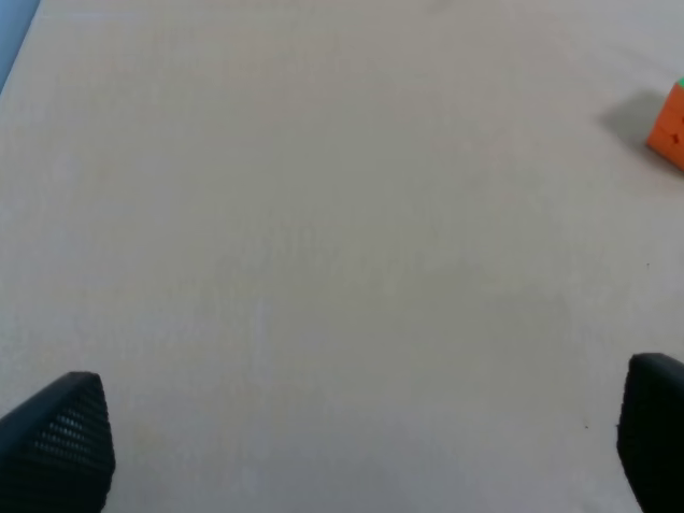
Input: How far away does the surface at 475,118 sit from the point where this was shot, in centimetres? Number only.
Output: 49.6
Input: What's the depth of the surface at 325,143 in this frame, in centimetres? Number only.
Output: 48.2
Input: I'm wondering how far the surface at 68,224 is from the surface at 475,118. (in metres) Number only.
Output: 0.300
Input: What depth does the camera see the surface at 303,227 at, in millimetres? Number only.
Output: 440
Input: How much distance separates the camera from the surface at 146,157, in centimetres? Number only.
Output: 47.3
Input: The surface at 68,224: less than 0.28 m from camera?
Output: No
